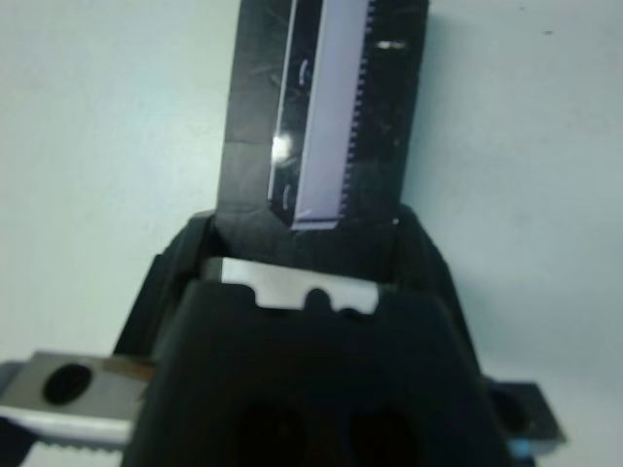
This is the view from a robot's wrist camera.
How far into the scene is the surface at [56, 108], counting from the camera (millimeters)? 130 mm or so.
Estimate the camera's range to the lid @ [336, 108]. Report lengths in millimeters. Roughly 87 mm from the viewpoint.
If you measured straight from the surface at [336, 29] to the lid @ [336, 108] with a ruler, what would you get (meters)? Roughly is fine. Estimated: 0.02 m.
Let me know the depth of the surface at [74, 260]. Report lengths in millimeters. Its depth is about 133 mm.
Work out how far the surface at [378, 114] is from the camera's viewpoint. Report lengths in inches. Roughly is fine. About 3 in.
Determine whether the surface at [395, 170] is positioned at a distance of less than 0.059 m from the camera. Nope
